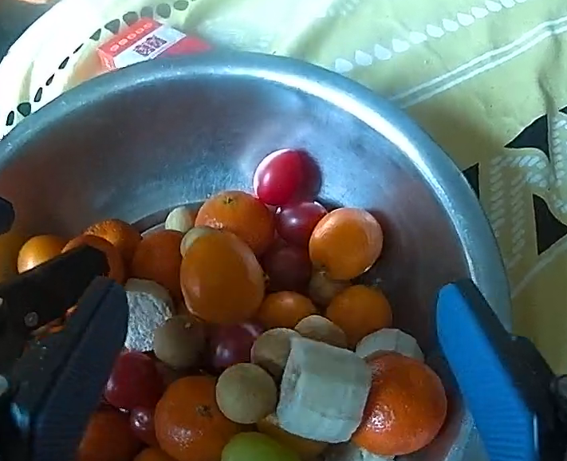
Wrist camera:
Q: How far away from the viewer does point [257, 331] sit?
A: 21.7 cm
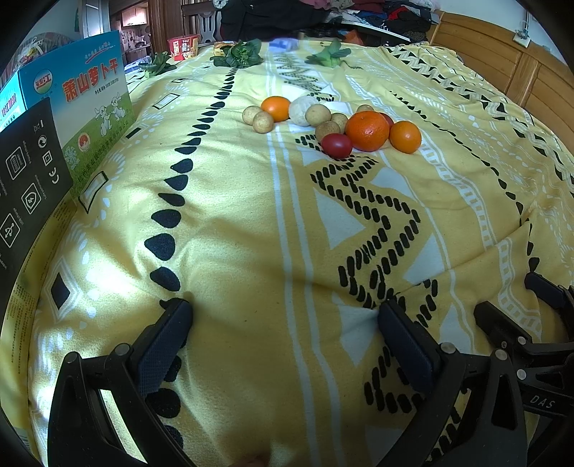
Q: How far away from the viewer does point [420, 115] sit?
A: 26.9 cm
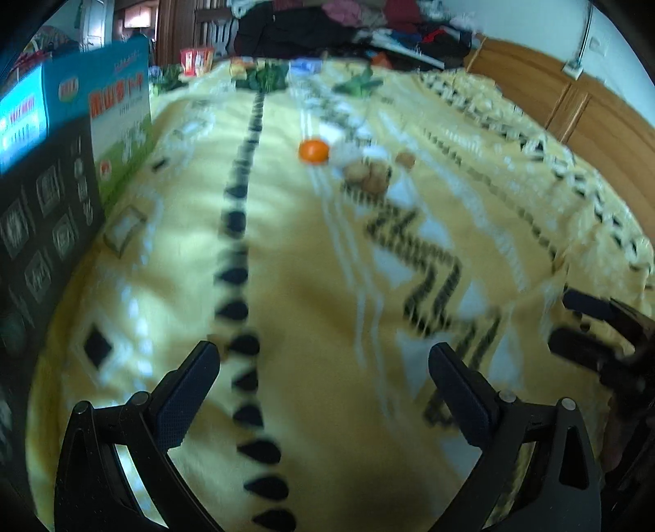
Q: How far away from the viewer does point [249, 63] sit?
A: 57.3 cm
